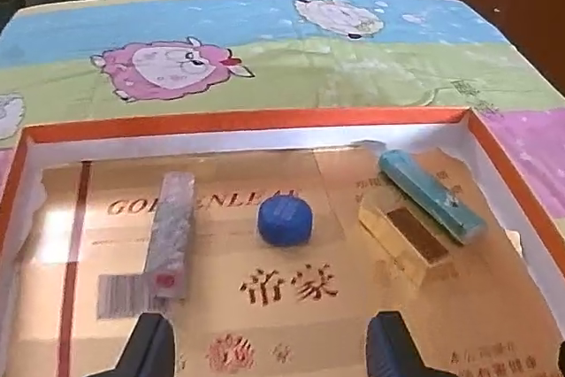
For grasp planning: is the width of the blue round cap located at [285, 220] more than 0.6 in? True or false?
true
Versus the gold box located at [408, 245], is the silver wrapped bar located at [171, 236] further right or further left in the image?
left
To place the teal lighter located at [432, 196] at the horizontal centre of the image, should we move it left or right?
left
